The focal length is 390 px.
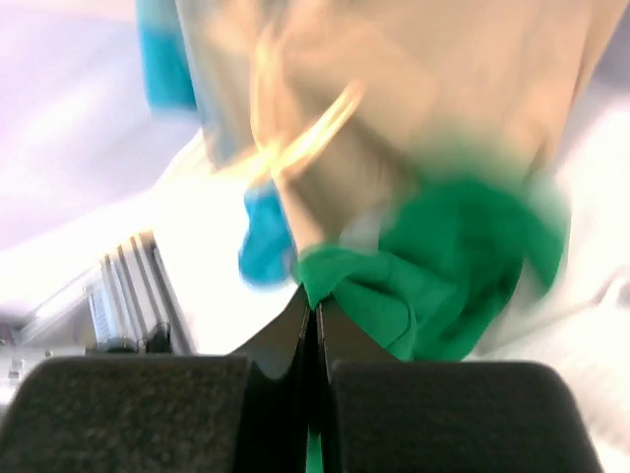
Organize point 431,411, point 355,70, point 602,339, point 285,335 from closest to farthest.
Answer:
point 431,411 < point 285,335 < point 355,70 < point 602,339

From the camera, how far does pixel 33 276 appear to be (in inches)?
26.26

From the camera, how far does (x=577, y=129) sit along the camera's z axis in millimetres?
529

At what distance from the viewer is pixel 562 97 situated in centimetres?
41.9

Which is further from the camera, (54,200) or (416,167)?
(54,200)

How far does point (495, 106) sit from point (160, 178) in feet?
1.74

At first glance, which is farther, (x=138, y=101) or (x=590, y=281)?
(x=138, y=101)

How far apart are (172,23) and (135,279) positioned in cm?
45.2

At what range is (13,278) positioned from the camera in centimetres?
64.8

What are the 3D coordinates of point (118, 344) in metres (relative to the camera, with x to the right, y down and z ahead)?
(-0.248, 0.129, 0.472)

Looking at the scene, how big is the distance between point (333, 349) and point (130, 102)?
23.06 inches

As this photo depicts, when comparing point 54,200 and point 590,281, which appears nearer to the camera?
point 590,281

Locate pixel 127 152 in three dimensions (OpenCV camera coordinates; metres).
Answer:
(-0.301, -0.137, 0.599)

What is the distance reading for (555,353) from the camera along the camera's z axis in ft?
1.32

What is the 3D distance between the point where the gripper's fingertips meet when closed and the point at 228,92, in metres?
0.24

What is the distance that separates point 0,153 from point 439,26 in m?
0.56

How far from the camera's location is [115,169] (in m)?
0.61

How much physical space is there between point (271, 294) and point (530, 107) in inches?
15.91

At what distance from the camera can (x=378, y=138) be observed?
1.247 feet

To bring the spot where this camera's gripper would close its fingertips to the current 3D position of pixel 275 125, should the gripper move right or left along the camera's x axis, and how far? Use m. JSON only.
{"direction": "left", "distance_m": 0.035}

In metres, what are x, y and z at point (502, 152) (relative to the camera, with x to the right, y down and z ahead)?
(0.211, -0.100, 0.440)

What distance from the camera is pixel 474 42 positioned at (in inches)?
13.65

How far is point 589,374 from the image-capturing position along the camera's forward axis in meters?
0.40

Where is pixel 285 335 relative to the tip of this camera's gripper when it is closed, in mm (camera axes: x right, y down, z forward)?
(-7, 5, -60)

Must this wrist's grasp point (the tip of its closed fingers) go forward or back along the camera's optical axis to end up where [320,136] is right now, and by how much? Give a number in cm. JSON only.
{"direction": "forward", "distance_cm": 19.3}

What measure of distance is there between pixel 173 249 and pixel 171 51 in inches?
14.92

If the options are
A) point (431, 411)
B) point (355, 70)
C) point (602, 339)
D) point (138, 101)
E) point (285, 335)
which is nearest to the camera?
point (431, 411)
